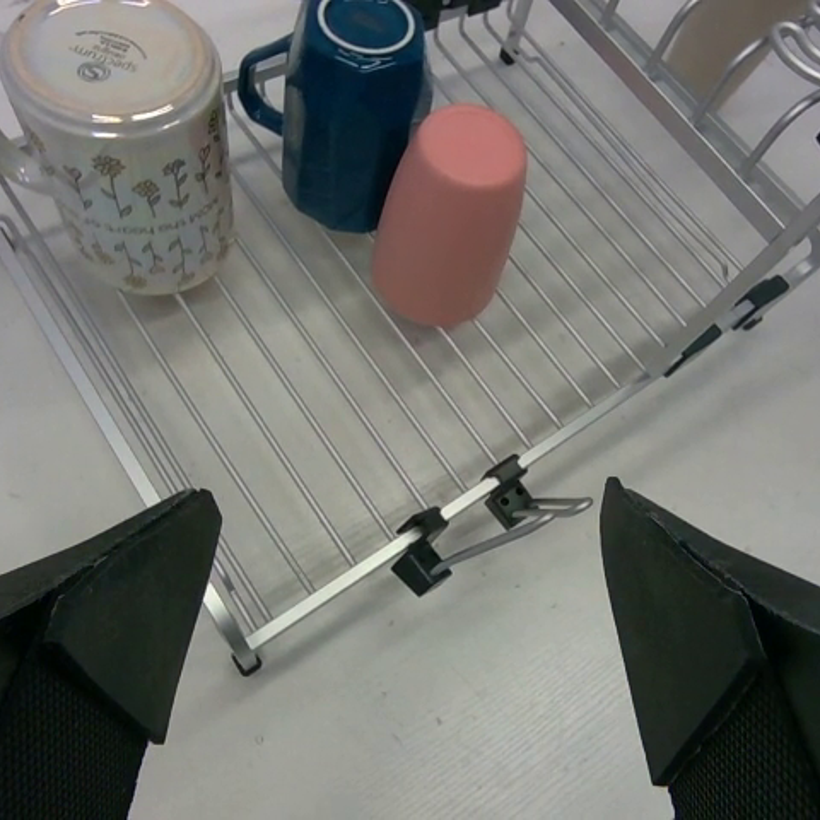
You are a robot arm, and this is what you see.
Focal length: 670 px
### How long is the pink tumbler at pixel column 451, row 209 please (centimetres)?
~11.9 centimetres.

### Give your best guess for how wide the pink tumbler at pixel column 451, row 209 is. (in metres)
~0.066 metres.

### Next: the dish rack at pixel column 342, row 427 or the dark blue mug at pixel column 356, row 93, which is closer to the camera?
The dark blue mug.

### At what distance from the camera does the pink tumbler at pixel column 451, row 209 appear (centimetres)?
~31.0 centimetres.

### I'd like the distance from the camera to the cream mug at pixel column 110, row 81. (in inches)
~10.5 inches.

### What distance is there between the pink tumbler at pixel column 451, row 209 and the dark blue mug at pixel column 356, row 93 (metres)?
~0.075 metres.

